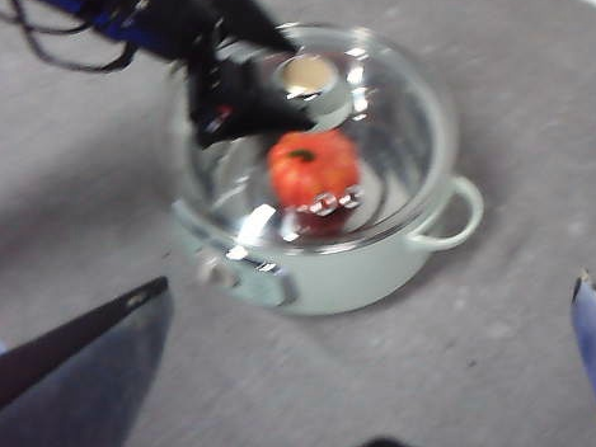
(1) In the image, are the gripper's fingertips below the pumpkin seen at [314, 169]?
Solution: Yes.
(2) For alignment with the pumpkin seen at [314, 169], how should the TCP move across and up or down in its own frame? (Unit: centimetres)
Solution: Left by 5.0 cm, down by 9.2 cm.
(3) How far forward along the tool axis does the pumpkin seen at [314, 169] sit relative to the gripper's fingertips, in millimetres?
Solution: About 338 mm.
